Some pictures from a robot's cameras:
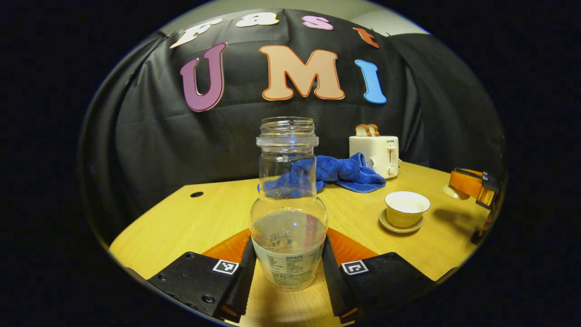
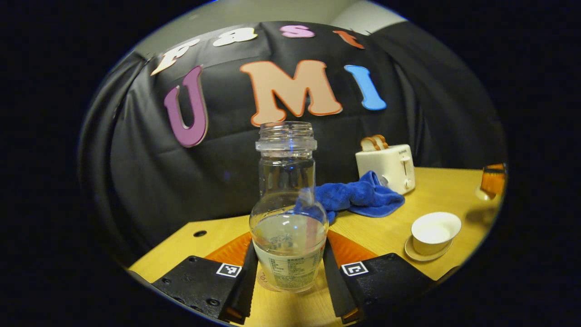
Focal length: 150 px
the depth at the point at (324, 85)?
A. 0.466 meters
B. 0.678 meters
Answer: A
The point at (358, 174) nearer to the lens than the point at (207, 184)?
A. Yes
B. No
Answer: B
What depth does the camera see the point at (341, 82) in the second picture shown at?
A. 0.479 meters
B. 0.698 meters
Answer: A
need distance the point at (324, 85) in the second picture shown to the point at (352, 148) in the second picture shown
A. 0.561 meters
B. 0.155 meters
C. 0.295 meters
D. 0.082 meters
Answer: C
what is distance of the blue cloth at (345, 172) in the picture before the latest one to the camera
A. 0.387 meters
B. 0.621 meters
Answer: A
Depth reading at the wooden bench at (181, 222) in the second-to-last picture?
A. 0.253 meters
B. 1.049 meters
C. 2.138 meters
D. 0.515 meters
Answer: A
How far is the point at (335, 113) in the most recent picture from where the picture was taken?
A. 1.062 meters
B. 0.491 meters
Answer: B
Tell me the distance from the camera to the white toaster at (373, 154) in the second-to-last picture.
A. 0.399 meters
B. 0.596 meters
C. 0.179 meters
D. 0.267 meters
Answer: A
